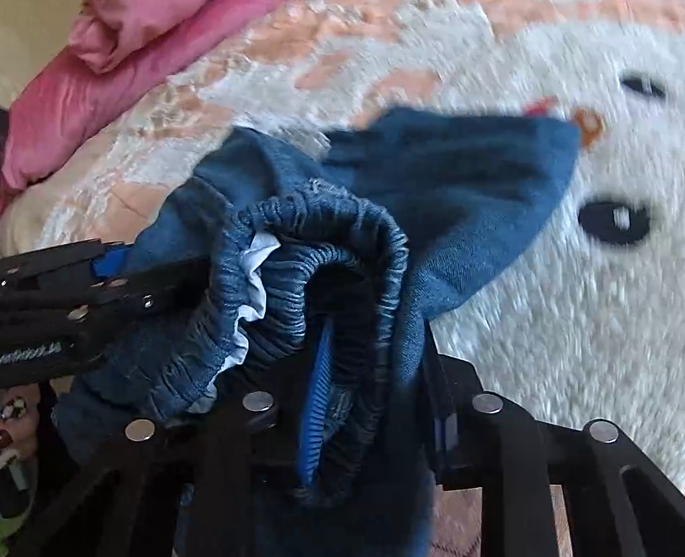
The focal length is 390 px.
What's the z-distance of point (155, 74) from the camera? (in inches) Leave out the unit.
21.0
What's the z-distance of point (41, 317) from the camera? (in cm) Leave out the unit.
9.6
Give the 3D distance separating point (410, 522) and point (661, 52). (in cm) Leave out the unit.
29.5
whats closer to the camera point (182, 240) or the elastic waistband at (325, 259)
elastic waistband at (325, 259)
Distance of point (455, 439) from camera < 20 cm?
Yep
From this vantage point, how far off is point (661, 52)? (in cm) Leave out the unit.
15.9
